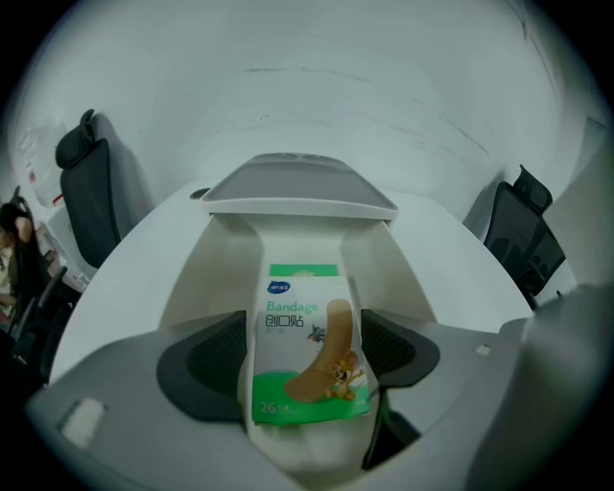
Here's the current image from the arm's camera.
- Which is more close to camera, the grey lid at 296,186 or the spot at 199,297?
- Going with the spot at 199,297.
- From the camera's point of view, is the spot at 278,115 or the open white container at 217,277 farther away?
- The spot at 278,115 is farther.
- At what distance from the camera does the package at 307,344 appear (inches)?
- 3.3 inches, roughly.
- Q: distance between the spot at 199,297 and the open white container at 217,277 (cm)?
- Just about 3.3 centimeters.
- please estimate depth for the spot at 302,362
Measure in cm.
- Approximately 7.6 centimeters.
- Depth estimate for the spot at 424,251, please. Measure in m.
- Around 0.229 meters.
